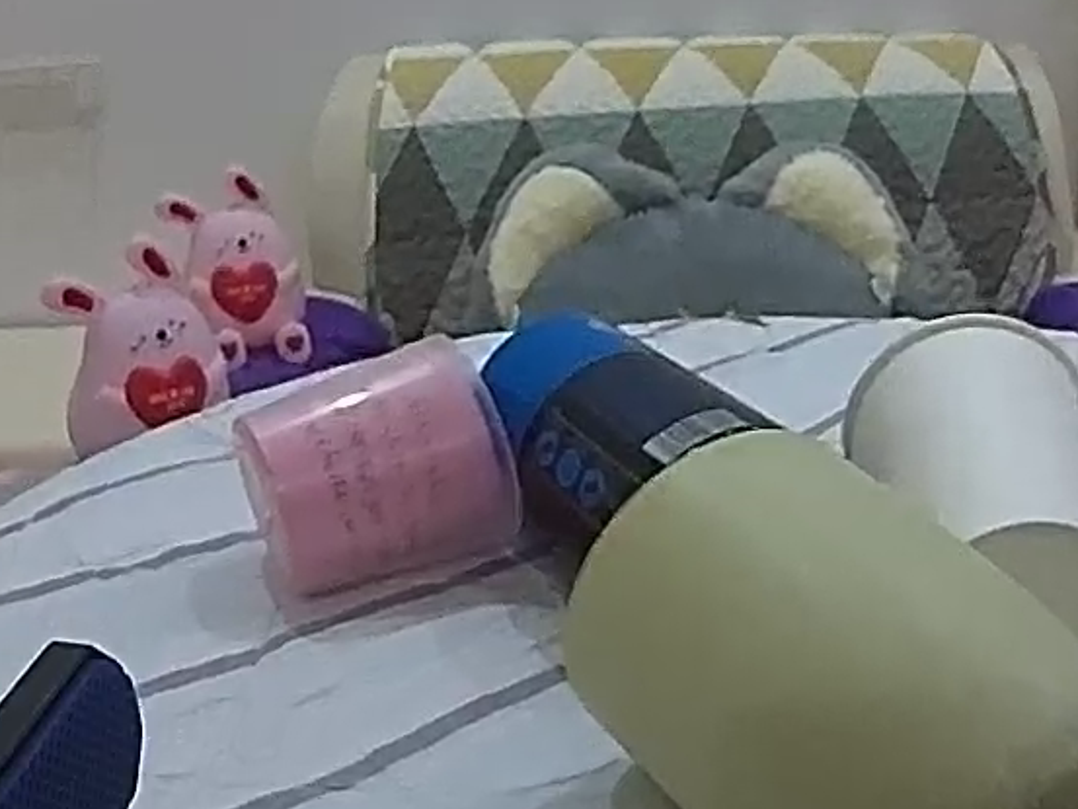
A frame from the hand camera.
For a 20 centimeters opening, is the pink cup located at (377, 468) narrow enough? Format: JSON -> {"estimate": true}
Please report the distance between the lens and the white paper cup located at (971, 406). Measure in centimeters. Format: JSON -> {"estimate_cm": 29.6}
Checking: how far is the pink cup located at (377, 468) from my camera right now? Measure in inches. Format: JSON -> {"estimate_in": 12.7}
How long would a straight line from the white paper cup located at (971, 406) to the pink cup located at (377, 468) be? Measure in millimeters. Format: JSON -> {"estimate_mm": 159}
